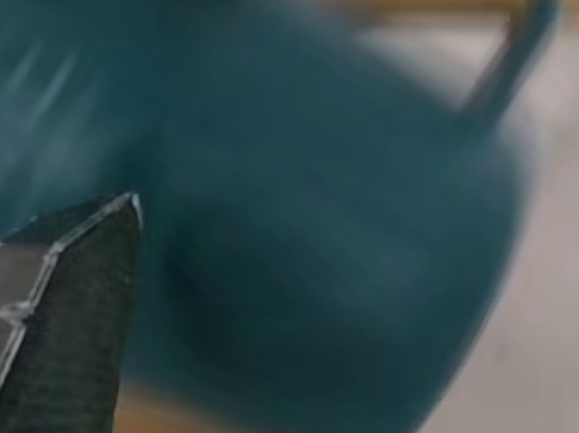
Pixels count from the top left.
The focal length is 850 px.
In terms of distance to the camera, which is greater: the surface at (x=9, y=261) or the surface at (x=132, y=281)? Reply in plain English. The surface at (x=132, y=281) is farther.
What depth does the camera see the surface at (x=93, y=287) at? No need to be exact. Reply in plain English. It's about 3 inches away.
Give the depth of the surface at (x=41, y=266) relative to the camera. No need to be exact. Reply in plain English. About 3 inches from the camera.
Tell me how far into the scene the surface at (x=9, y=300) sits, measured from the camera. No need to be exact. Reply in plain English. 3 inches from the camera.
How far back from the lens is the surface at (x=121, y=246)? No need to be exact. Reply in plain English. Close to 4 inches.
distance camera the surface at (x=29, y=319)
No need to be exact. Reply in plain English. Close to 3 inches.
